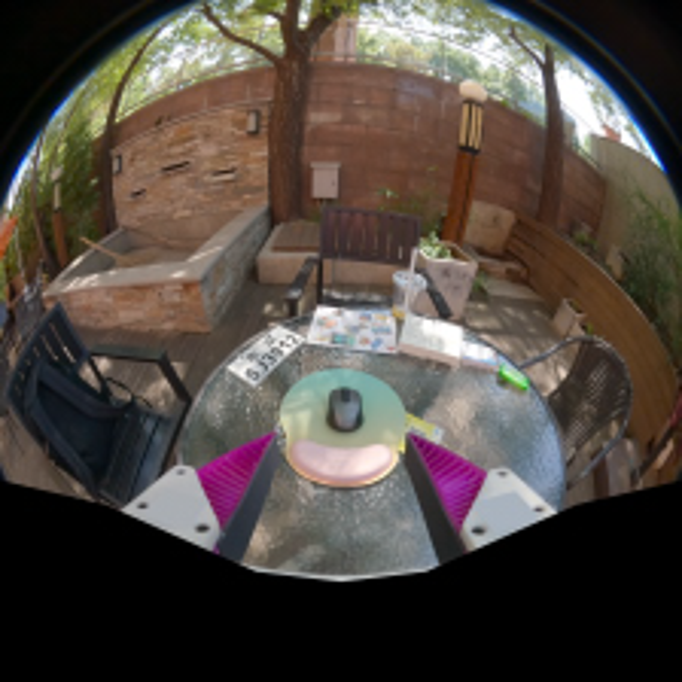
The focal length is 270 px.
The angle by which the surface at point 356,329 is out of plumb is 90°.
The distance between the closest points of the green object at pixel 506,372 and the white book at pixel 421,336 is 110 mm.
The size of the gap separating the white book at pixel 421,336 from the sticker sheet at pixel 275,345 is 219 mm.
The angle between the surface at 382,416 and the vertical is 88°.
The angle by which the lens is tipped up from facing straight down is 49°.
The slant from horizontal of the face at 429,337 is 2°.
